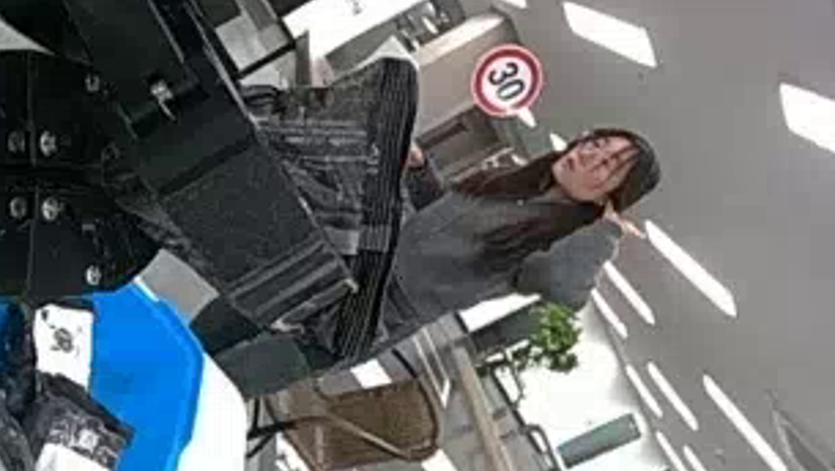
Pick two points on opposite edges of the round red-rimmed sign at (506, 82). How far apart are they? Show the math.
Actual size ≈ 47.6 cm
Opposite edges: (482, 107), (534, 55)
Apparent size = √((534 − 482)² + (107 − 55)²) = 74 px
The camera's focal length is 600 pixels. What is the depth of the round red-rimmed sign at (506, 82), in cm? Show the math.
Distance = focal length × actual size / apparent size = 600 × 47.6 / 74 = 385.9 cm
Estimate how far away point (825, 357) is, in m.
3.42
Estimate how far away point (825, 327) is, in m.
3.28
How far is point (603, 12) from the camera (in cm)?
391.0
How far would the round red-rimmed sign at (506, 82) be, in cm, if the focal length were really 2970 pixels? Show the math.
Distance = focal length × actual size / apparent size = 2970 × 47.6 / 74 = 1910.4 cm
